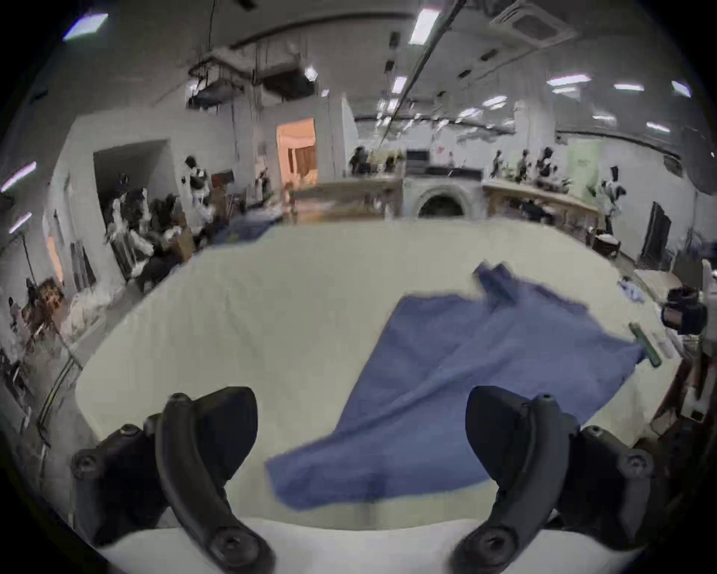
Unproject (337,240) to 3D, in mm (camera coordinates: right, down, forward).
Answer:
(-82, -177, 783)

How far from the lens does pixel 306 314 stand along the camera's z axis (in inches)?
16.34

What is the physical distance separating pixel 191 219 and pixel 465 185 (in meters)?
4.943

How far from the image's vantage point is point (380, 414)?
236mm

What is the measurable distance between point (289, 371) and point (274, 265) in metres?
0.403

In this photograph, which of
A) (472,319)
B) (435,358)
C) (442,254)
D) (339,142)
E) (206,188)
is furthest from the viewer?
(339,142)

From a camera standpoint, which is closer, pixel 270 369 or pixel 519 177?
pixel 270 369

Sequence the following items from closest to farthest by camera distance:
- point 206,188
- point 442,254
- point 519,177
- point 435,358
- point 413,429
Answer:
1. point 413,429
2. point 435,358
3. point 442,254
4. point 206,188
5. point 519,177

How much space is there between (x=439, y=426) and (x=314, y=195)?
5.153 feet

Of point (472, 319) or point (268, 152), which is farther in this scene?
point (268, 152)

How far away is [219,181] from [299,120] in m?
2.884

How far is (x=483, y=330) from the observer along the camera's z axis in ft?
1.068

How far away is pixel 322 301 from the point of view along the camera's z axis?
0.450m

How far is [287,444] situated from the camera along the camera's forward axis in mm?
205

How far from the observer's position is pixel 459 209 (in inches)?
54.15

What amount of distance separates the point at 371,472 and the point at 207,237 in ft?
12.409

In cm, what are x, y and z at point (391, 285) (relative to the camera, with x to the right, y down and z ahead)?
(7.6, -0.5, 48.9)

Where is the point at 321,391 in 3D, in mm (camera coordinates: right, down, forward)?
(-53, 145, 273)

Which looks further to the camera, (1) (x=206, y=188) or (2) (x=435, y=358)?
(1) (x=206, y=188)

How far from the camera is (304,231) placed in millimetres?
923

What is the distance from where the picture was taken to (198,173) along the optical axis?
2.466 meters

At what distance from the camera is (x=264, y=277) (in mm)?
556

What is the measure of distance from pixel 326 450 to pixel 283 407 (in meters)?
0.084
